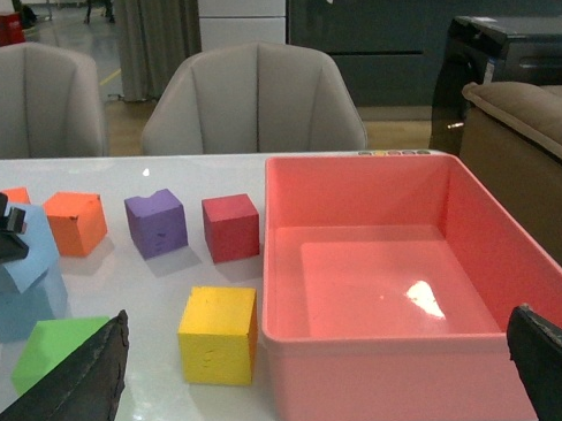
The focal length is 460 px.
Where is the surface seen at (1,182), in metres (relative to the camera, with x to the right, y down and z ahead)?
(-0.495, -0.050, 0.789)

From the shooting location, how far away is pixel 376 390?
351mm

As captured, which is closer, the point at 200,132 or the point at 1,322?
the point at 1,322

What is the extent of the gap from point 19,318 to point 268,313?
0.26 meters

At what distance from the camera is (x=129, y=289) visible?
52.8 centimetres

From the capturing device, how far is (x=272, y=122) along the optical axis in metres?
1.09

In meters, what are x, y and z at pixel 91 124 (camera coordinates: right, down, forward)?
(-0.408, -0.185, 0.973)

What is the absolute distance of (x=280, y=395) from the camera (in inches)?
13.98

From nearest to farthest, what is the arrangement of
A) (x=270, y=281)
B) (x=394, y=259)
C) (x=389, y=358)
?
(x=389, y=358) < (x=270, y=281) < (x=394, y=259)

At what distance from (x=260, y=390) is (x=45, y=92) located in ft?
2.89

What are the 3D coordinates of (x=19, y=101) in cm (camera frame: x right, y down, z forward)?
(-59.0, -24.5, 100.6)

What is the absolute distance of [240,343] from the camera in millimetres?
377

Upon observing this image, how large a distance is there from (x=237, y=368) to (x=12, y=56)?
0.95 m

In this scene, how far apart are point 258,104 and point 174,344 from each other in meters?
0.75

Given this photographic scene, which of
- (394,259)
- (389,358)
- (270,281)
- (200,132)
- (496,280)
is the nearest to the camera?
(389,358)

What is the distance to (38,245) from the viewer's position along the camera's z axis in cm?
41.7

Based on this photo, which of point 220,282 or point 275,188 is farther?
point 275,188

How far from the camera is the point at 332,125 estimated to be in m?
1.05

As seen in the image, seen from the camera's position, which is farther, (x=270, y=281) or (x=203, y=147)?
(x=203, y=147)

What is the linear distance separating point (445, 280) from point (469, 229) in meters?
0.07

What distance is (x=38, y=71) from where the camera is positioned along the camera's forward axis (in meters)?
0.99

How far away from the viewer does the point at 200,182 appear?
77.8cm

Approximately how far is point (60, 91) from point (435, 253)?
0.85m
